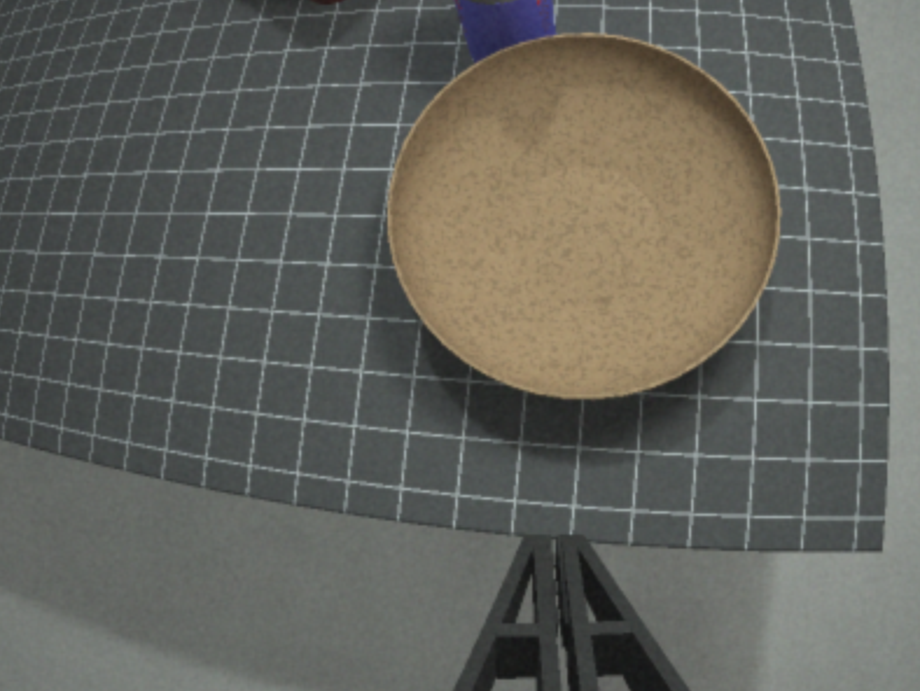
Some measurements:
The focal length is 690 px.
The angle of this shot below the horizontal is 75 degrees.
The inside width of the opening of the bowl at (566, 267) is 20.9 centimetres.
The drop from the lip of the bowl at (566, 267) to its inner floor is 5.8 centimetres.
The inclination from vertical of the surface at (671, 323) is 59 degrees.
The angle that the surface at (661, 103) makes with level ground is 43 degrees.
